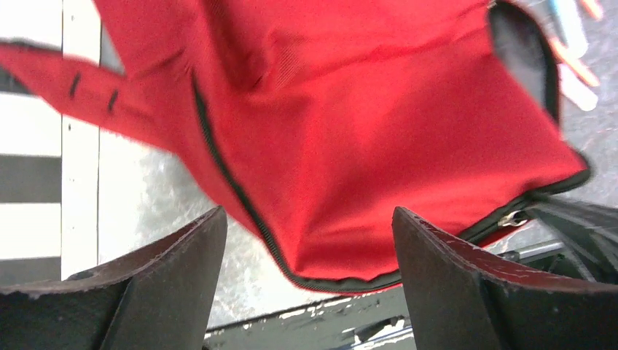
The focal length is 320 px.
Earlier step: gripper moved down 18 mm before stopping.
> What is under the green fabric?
The fabric is red, not green, and it lies on a pale speckled surface.
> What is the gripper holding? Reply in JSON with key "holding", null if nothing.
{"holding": null}
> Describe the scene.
A red fabric item with black edging lies across a pale speckled surface, between and beyond two open dark gripper fingers. Black and white stripes are visible on the left, and a few thin, light-coloured items lie at the top right. Some dark material is at the lower right.
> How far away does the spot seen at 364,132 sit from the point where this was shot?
232 millimeters, roughly.
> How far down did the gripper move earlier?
18 mm
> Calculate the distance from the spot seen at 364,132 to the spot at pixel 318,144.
That's roughly 41 millimeters.
